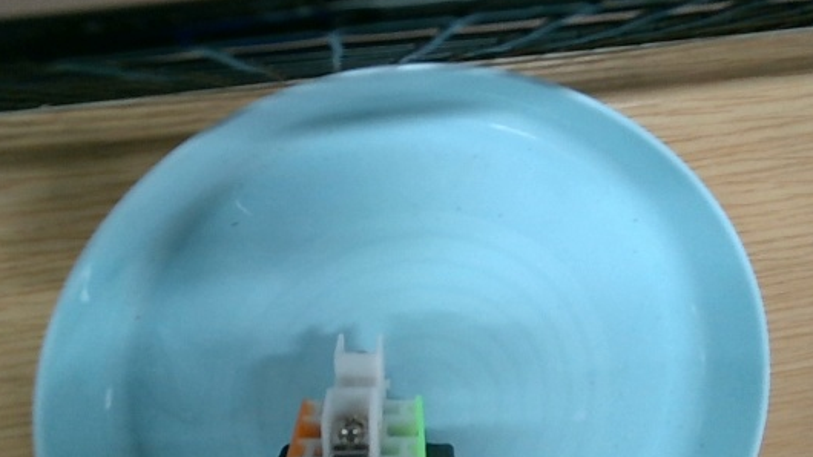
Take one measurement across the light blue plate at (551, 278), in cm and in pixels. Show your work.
Physical size ≈ 17.4 cm
Edges: (61, 296), (765, 336)
Size in the image = sqrt((765 - 61)^2 + (336 - 296)^2) = 705 px
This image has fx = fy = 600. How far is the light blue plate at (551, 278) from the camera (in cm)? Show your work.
Depth = focal length * physical size / size in the image = 600 * 17.4 / 705 = 14.8 cm
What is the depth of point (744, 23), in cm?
12.9
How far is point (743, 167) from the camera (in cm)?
16.2
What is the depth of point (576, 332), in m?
0.167
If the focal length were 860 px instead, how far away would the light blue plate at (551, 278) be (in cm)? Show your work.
Depth = focal length * physical size / size in the image = 860 * 17.4 / 705 = 21.2 cm
